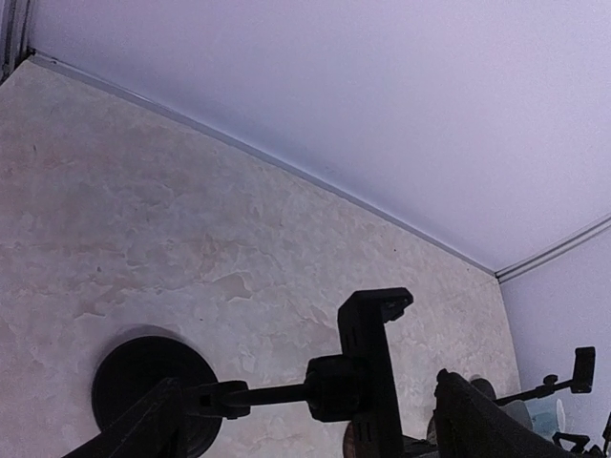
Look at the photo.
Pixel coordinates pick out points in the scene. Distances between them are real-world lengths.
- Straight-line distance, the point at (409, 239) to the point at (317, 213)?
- 22.1 centimetres
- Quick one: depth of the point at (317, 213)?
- 47.4 centimetres
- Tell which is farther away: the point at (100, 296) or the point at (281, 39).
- the point at (281, 39)
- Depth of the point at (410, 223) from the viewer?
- 65.8 centimetres
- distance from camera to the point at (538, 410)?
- 53.6 centimetres
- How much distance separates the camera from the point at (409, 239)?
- 60.3 centimetres
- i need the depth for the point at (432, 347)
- 50.3 centimetres
